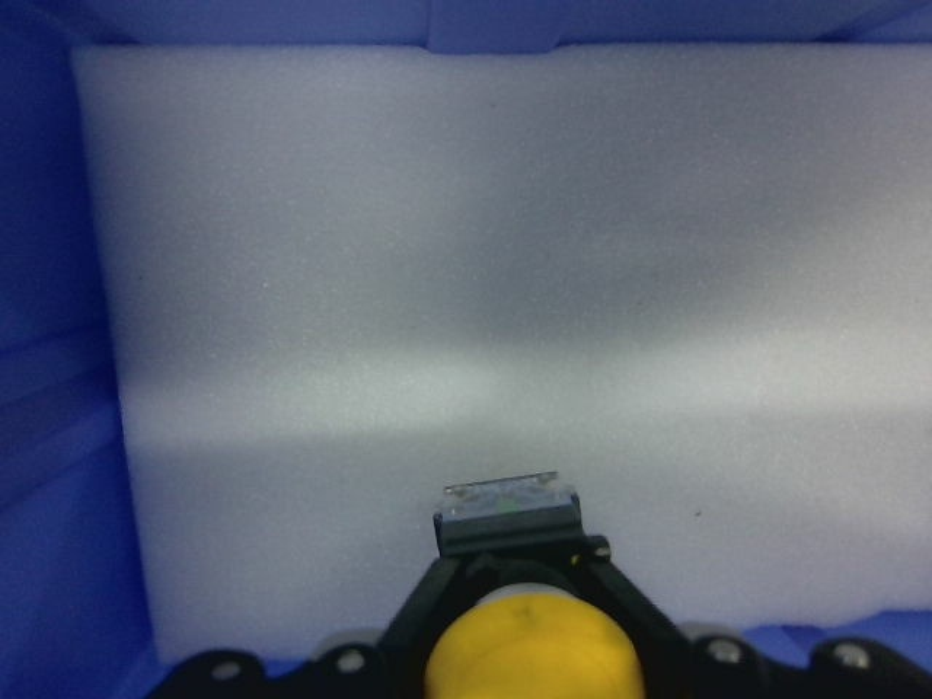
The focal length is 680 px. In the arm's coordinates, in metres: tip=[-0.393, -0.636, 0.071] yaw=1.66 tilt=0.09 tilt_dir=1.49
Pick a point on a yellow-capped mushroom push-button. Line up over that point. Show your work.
Yellow-capped mushroom push-button: pixel (532, 658)
Going straight down, the gripper lands at: (497, 526)
Gap right in the picture ≈ -0.005 m (measured in the arm's xy plane; from this camera angle, the point appears right of the landing spot)
Gap up in the picture ≈ 0.011 m (measured in the arm's xy plane; from this camera angle, the point appears below the landing spot)
Picture right, in the arm's axes = (cos(yaw), sin(yaw)) = (cos(1.66), sin(1.66)) = (-0.089, 0.996)
Picture up, in the arm's axes = (-sin(yaw), cos(yaw)) = (-0.996, -0.089)
Move = gap right × picture right + gap up × picture up = -0.005 × (-0.089, 0.996) + 0.011 × (-0.996, -0.089) = (-0.011, -0.006) m
Target = tip + move = (-0.393, -0.636) + (-0.011, -0.006) = (-0.404, -0.642) m
Length of the move = √((-0.011)² + (-0.006)²) = 0.013 m
Lined up to begin with (within 0.02 m)? 0.013 < 0.02, so yes
